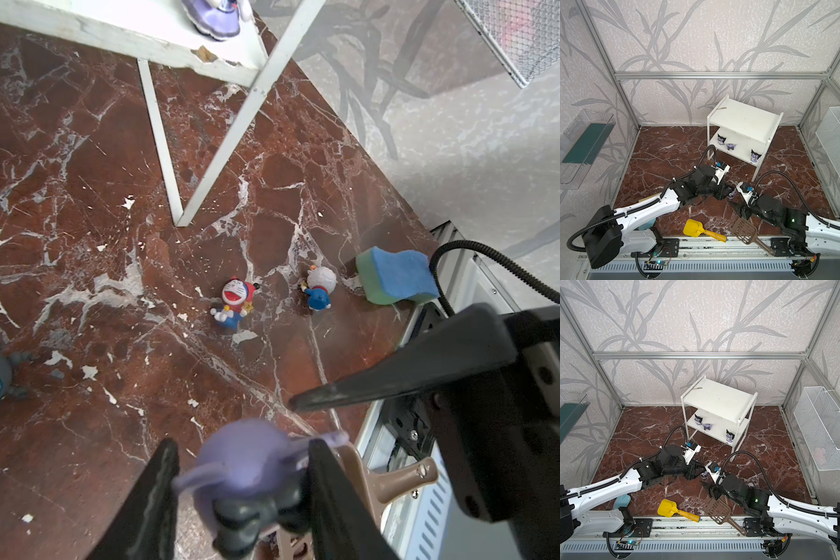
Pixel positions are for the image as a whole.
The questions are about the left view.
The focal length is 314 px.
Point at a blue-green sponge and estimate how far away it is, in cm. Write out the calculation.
Pixel: (395, 277)
Edges: (396, 252), (398, 300)
Apparent span = sqrt((398 - 396)^2 + (300 - 252)^2) = 48 px
Actual span ≈ 6.1 cm
Distance = focal length * actual span / apparent span = 314 * 6.1 / 48 = 39.9 cm
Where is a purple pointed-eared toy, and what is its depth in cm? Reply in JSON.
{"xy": [242, 466], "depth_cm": 8.5}
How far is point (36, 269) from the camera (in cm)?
23.6
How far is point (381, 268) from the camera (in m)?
0.39
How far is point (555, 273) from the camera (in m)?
0.53
